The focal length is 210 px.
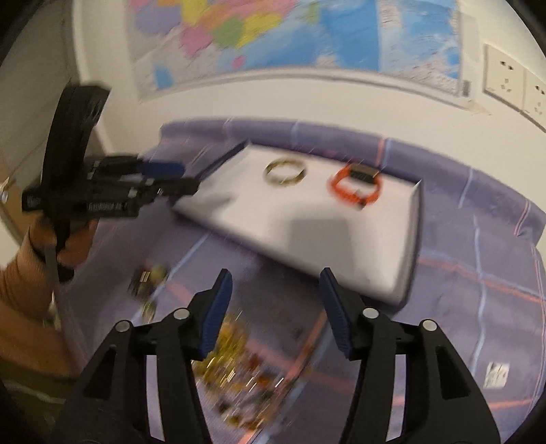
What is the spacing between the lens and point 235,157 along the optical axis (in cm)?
35.2

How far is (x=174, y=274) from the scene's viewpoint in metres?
0.211

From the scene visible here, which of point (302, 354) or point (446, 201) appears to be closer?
point (302, 354)

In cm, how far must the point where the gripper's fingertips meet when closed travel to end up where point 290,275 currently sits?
7.1

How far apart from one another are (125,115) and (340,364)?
1.150m

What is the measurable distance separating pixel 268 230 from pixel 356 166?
15.3 cm

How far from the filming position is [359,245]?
0.210 meters

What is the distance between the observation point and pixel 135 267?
221 mm

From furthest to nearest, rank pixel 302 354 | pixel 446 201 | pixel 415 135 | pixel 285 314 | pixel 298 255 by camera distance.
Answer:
pixel 415 135
pixel 446 201
pixel 298 255
pixel 285 314
pixel 302 354

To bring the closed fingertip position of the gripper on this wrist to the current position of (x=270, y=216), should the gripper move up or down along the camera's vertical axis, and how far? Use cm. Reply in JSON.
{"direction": "up", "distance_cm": 4.1}

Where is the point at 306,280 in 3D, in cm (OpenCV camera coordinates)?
(2.9, 5.8, 19.2)

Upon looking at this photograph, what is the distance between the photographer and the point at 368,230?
222mm

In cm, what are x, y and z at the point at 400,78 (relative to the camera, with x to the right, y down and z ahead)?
(19.2, -21.7, 22.6)

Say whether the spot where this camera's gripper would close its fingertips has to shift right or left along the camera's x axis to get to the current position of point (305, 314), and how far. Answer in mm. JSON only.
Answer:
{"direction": "right", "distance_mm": 25}

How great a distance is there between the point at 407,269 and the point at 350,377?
10.8 cm

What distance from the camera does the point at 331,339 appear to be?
0.487 feet

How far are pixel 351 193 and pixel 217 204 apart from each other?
0.180 metres

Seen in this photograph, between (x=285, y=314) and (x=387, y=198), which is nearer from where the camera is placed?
(x=285, y=314)

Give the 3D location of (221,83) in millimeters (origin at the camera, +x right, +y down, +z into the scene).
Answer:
(-124, -313, 398)

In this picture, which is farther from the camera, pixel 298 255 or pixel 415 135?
pixel 415 135

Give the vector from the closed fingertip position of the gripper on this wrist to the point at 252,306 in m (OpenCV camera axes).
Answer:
(-0.022, 0.042, 0.050)

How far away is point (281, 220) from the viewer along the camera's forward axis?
9.80 inches

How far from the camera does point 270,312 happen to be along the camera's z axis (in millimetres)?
173

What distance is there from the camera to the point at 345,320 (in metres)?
0.074

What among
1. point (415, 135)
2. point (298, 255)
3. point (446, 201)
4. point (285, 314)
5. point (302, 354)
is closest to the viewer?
point (302, 354)

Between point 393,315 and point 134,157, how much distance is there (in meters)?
0.312

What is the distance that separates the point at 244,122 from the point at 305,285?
376 mm
